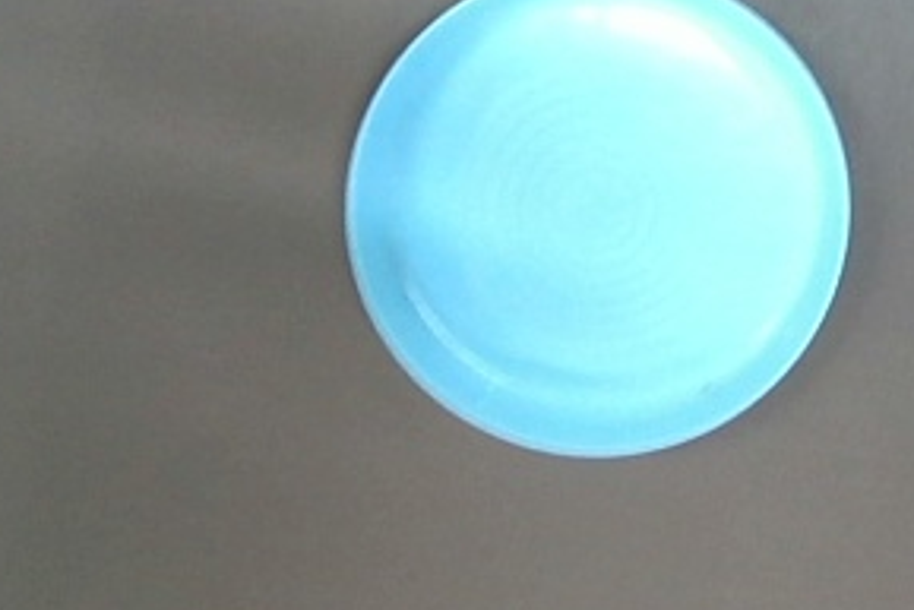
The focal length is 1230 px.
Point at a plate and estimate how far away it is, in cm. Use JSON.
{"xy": [599, 200], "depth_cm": 46.5}
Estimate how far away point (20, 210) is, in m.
0.474
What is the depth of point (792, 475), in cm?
48.7
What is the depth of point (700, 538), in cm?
49.4
